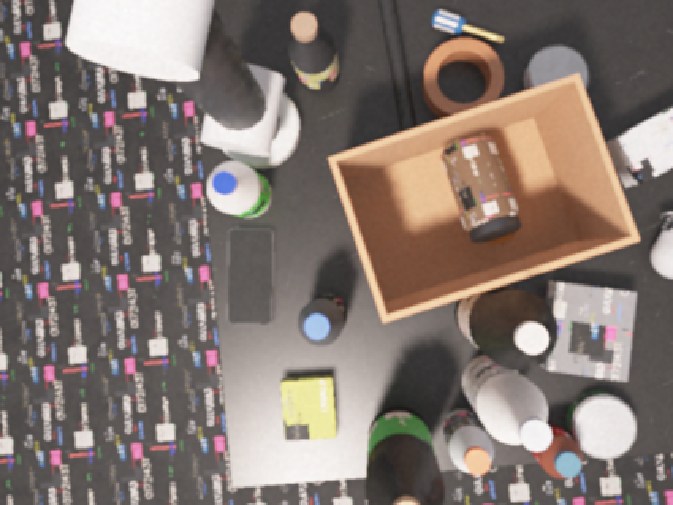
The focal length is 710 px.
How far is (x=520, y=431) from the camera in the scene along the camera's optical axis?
734 millimetres

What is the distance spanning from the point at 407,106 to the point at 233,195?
29.3 cm

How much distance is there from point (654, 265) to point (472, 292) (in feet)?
1.083

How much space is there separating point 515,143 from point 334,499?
4.085 ft

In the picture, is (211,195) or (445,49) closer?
(211,195)

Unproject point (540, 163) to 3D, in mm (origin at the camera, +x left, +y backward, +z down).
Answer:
(-292, -1023, -128)

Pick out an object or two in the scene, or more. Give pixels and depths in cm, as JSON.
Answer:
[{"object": "jar", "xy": [480, 189], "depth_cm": 90.4}, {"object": "bottle", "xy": [509, 326], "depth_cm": 75.2}, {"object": "box", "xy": [591, 330], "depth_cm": 97.4}]

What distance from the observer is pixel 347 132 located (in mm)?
1042

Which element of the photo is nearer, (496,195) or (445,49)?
(496,195)

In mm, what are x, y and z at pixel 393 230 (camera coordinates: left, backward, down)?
(-82, -1035, -33)

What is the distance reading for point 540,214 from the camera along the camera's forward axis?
1023 millimetres

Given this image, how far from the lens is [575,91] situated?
2.676ft

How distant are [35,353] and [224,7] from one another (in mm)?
1319

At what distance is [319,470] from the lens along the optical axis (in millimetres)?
1043

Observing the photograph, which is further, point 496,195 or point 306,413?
point 306,413

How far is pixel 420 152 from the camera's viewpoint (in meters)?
1.000

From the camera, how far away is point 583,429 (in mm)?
987

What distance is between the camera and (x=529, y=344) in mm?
720
